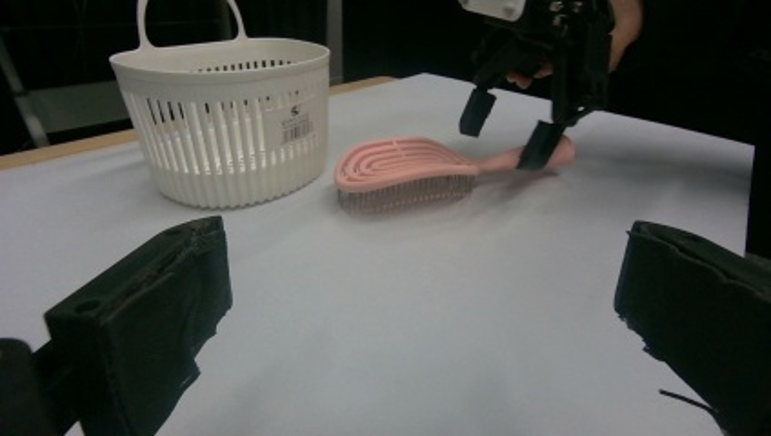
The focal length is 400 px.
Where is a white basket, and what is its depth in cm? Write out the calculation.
Pixel: (226, 99)
Opposite edges: (126, 103), (326, 103)
Size in pixels = 326 - 126 = 200 px
Physical size: about 13.8 cm
Distance from the camera = focal length * physical size / size in pixels = 400 * 13.8 / 200 = 27.6 cm
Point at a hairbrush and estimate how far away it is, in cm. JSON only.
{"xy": [397, 173], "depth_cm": 30.5}
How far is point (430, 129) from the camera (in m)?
0.479
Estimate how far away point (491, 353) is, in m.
0.196
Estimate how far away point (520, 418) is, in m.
0.168
